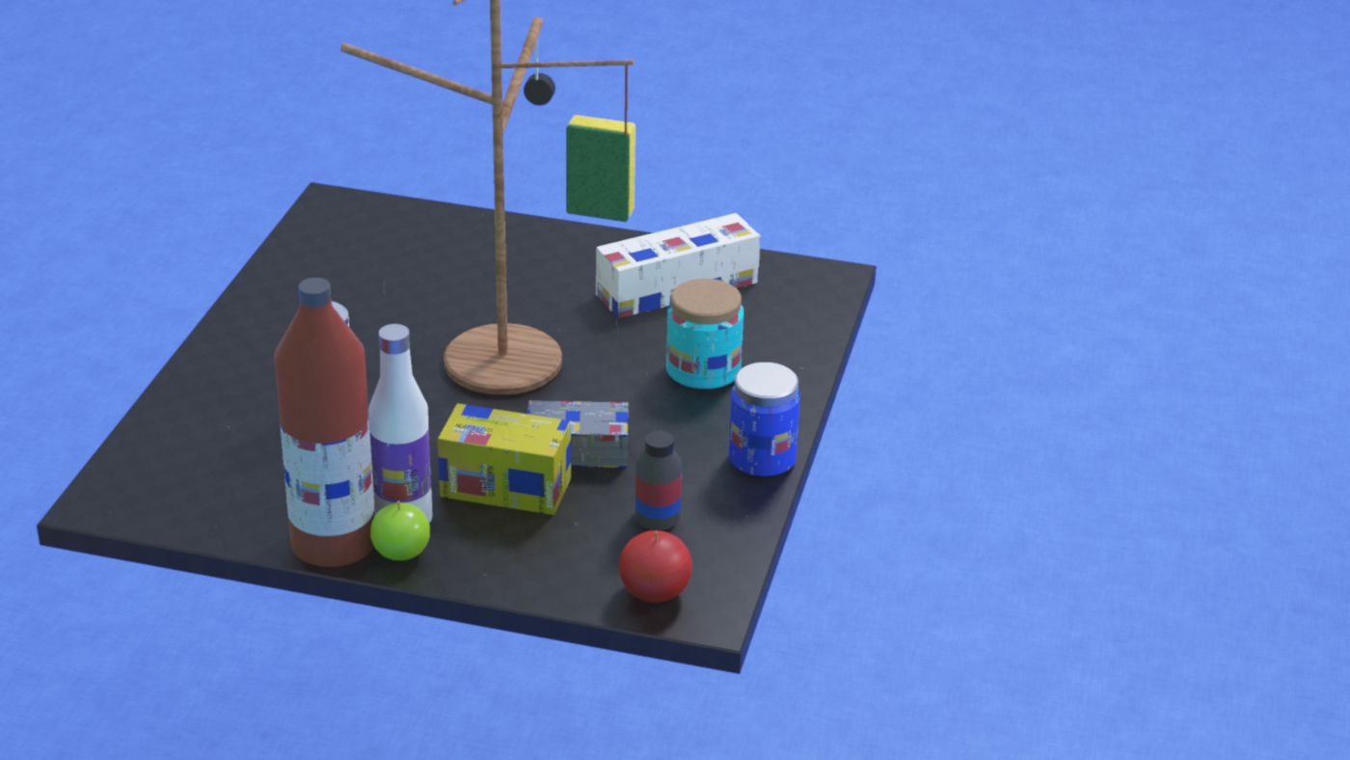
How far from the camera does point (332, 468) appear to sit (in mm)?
2281

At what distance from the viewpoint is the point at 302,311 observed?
7.269 feet

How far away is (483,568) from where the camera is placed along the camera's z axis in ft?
7.718

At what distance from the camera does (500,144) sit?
2502 mm

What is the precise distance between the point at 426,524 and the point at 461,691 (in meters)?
1.100

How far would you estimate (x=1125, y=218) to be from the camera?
462.0 centimetres

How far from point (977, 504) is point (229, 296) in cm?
150.0

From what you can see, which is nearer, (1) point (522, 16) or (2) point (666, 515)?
(2) point (666, 515)

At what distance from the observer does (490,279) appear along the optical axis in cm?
282.3

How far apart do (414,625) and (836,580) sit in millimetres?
670

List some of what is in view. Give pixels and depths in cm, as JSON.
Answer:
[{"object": "jar", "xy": [704, 334], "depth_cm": 258.4}]

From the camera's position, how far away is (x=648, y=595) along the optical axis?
2.284 meters

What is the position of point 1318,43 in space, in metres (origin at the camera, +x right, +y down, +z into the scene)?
(1.494, -0.780, 5.320)

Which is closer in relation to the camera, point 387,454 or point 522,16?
point 387,454

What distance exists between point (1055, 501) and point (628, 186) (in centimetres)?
154.9

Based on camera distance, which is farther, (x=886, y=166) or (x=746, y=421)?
(x=886, y=166)

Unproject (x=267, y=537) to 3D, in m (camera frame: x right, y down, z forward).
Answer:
(-0.424, 0.164, 2.387)

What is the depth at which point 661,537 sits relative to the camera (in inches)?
90.26
